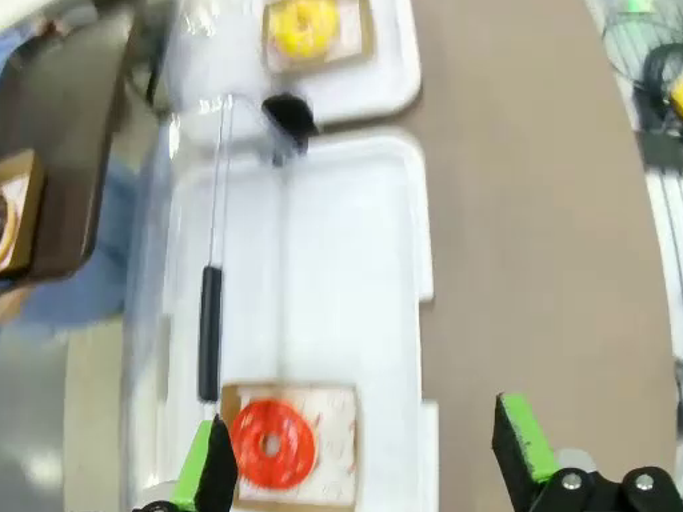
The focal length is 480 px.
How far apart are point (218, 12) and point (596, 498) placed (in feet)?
2.349

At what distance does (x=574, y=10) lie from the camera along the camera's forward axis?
1.912ft

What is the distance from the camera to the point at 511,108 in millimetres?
546

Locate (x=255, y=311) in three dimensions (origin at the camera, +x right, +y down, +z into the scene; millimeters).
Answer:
(-89, 57, 492)

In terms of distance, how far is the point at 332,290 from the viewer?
489 millimetres

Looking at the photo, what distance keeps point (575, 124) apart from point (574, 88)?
56 mm

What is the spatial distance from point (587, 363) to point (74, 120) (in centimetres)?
55.1

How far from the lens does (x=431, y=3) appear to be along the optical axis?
606 millimetres

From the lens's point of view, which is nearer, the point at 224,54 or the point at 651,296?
the point at 651,296

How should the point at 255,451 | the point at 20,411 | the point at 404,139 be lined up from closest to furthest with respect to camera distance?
the point at 255,451 → the point at 404,139 → the point at 20,411

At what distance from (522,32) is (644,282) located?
1.174 feet

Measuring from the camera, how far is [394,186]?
20.26 inches

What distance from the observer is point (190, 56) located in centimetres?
60.7

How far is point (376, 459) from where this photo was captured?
0.429 meters

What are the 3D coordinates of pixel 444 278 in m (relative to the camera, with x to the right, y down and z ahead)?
(0.107, 0.022, 0.492)

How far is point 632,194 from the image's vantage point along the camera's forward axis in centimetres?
49.6

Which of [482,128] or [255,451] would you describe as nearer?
[255,451]
